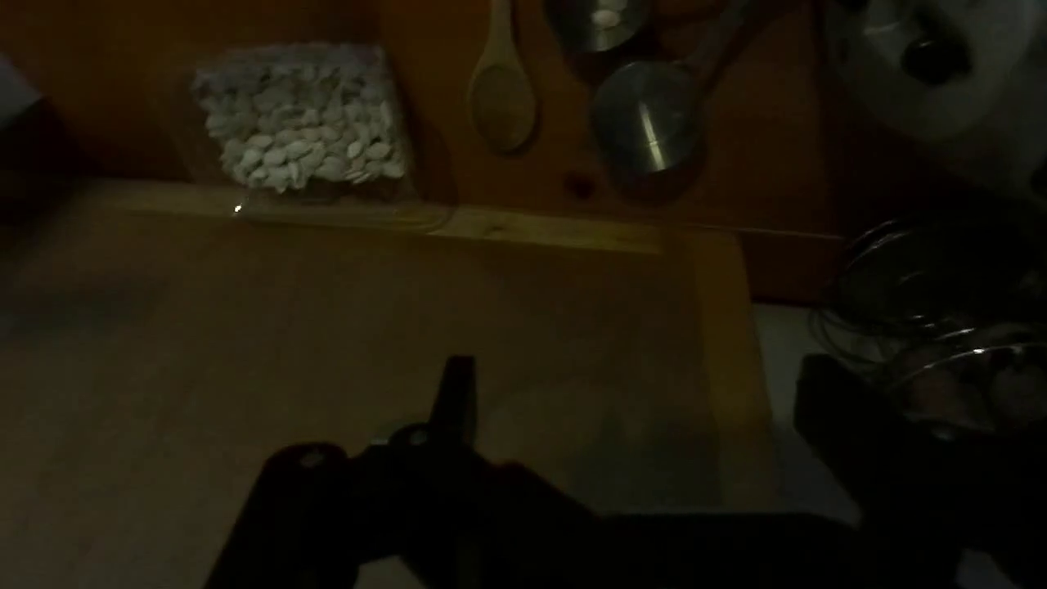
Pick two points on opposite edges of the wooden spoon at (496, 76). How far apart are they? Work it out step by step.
True size ≈ 4.4 cm
Edges: (470, 80), (526, 73)
Size in the image = sqrt((526 - 470)^2 + (80 - 73)^2) = 56 px
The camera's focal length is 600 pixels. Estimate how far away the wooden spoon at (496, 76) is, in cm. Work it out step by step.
Depth = focal length * true size / size in the image = 600 * 4.4 / 56 = 47.1 cm
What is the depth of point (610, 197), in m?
0.534
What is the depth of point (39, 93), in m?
0.523
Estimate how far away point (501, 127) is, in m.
0.496
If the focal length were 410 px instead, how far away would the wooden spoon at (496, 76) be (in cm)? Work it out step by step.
Depth = focal length * true size / size in the image = 410 * 4.4 / 56 = 32.2 cm
